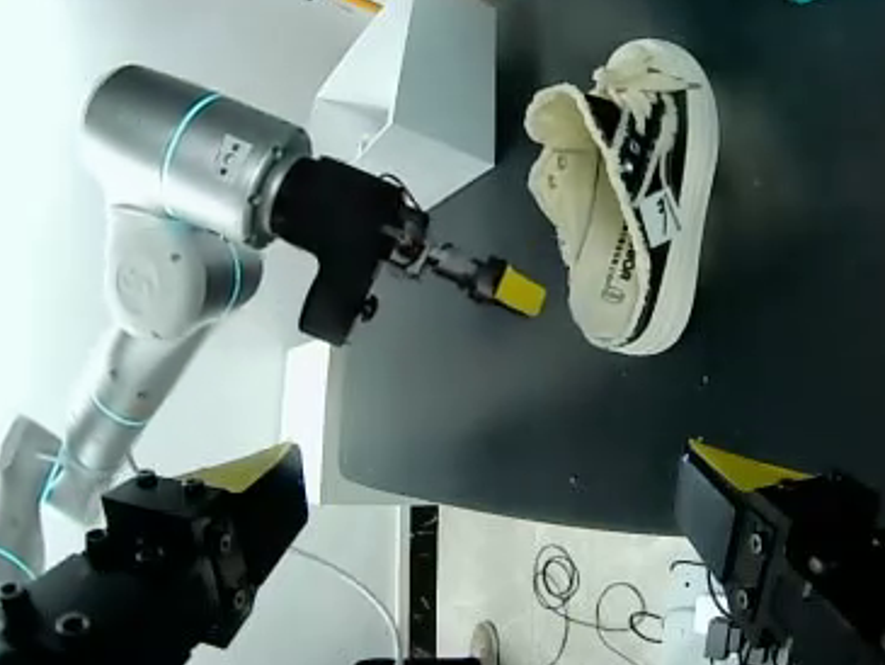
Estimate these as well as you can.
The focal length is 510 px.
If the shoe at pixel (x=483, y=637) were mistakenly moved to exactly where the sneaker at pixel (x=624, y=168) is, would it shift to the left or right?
right
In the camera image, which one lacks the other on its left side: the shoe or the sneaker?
the shoe
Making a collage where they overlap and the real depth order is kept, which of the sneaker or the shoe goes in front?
the sneaker
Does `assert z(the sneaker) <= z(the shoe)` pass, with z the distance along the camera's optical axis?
yes
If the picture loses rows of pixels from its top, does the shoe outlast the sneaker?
yes
